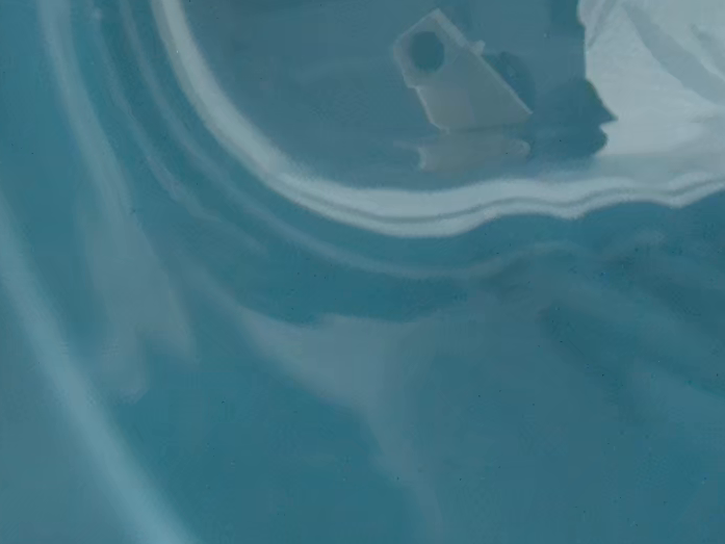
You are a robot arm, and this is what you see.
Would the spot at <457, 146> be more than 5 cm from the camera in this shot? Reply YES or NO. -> YES
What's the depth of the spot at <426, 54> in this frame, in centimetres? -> 8.6 cm
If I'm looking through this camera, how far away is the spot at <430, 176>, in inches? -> 3.6 in
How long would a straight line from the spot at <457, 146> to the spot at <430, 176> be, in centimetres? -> 0.5 cm
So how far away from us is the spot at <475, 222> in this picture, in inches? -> 3.8 in
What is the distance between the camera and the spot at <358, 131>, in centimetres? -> 8.6 cm
